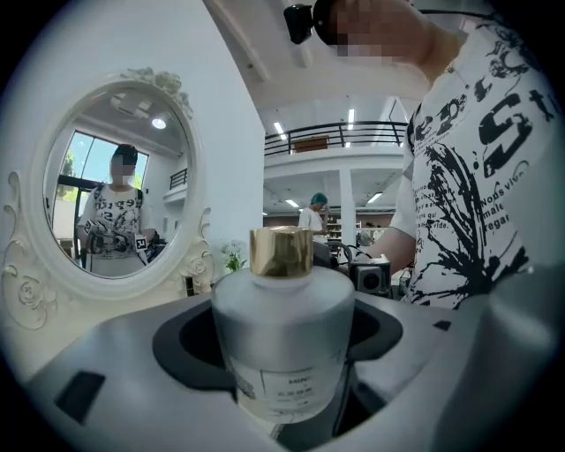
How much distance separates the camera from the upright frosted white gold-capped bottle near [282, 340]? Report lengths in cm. 5.5 cm
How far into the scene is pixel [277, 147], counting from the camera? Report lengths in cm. 322.1 cm
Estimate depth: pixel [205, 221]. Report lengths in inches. 18.4 in
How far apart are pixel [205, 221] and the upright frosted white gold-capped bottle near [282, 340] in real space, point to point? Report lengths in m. 0.512 m
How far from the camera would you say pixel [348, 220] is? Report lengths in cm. 243.8 cm
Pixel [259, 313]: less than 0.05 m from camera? no
